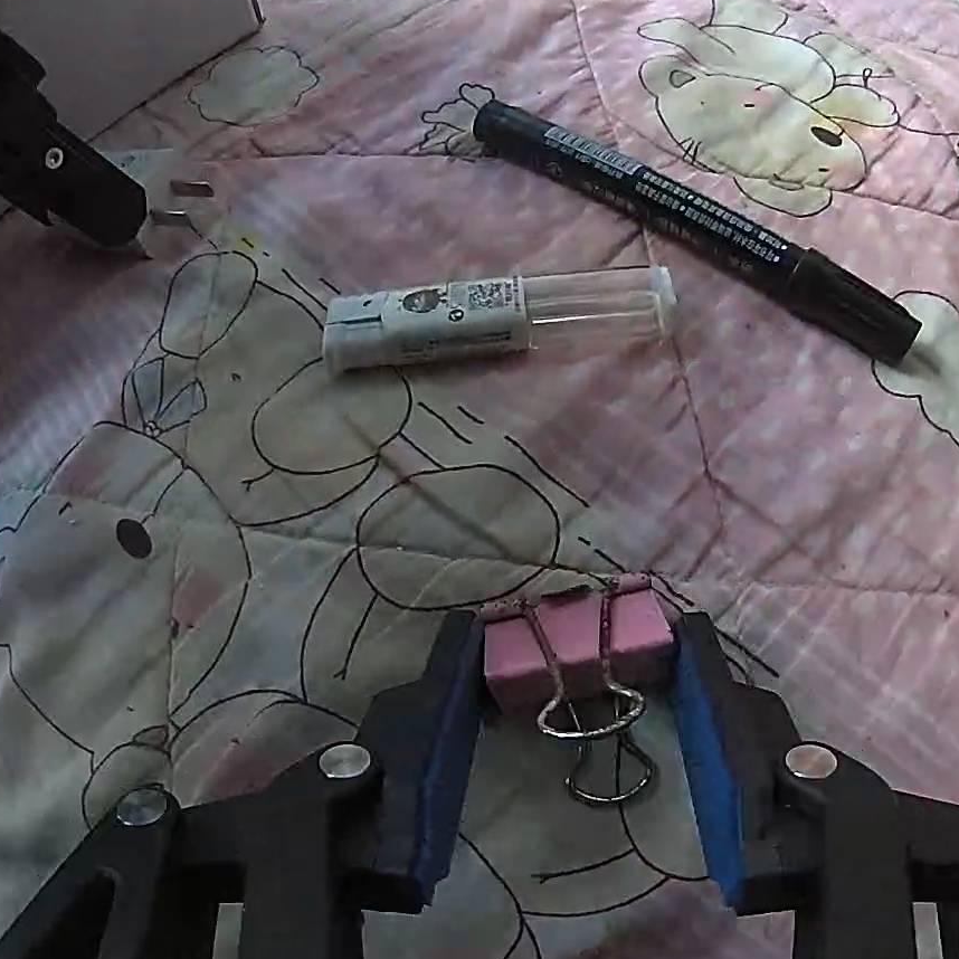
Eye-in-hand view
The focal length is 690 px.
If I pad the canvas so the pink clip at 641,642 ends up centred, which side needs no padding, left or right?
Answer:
left
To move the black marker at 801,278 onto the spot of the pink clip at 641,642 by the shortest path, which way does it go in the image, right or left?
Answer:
left
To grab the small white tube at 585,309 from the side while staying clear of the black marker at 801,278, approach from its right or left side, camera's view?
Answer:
left
